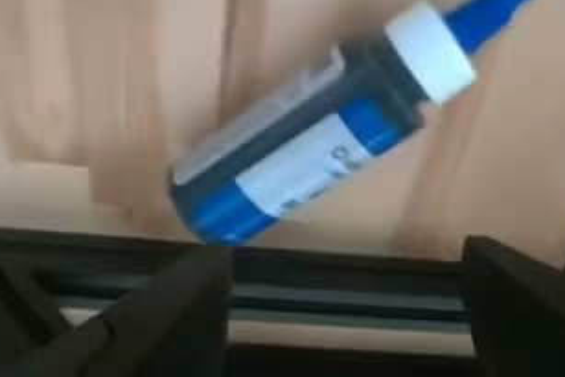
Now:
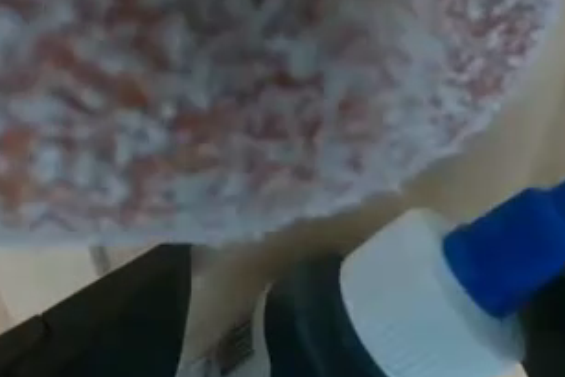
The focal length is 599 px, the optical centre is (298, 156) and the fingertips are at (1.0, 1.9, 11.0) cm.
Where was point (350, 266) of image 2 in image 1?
[392, 33]
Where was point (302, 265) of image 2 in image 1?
[351, 35]
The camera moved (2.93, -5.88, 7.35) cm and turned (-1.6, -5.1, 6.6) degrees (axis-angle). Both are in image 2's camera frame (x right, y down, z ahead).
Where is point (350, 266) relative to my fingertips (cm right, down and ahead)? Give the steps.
Same point in image 1: (392, 33)
Lens distortion: small
With the camera's turn undone = (392, 33) rotated by (1.6, 5.1, -6.6) degrees = (432, 0)
Parallax in y = 0 - 266 = -266 px
Pixels from centre = 0 - 156 = -156 px
Depth = (focal length * move down - pixels from centre * move ahead) / parallax = (599 * (-5.88) - (-156) * 7.35) / (-266) = (-3522.12 - (-1146.6)) / (-266) = -2375.52 / (-266) = 8.9 cm
Right of the camera = (x - centre x) * depth / focal length = (350 - 298) * 8.9 / 599 = 0.8 cm
Down from the camera = (y - centre y) * depth / focal length = (266 - 156) * 8.9 / 599 = 1.6 cm
Offset = (right, down, depth) - fingertips = (0.8, 1.6, 8.9) - (1.0, 1.9, 11.0) = (-0.2, -0.3, -2.1) cm
Between the fingers? yes
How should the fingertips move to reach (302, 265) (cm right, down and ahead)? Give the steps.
Same point in image 1: (351, 35)
Lens distortion: small
With the camera's turn undone = (351, 35) rotated by (1.6, 5.1, -6.6) degrees = (390, 8)
Parallax in y = 8 - 265 = -257 px
Pixels from centre = 8 - 156 = -148 px
Depth = (focal length * move down - pixels from centre * move ahead) / parallax = (599 * (-5.88) - (-148) * 7.35) / (-257) = (-3522.12 - (-1087.8)) / (-257) = -2434.32 / (-257) = 9.5 cm
Right of the camera = (x - centre x) * depth / focal length = (302 - 298) * 9.5 / 599 = 0.1 cm
Down from the camera = (y - centre y) * depth / focal length = (265 - 156) * 9.5 / 599 = 1.7 cm
Offset = (right, down, depth) - fingertips = (0.1, 1.7, 9.5) - (1.0, 1.9, 11.0) = (-0.9, -0.2, -1.5) cm
Between the fingers? yes
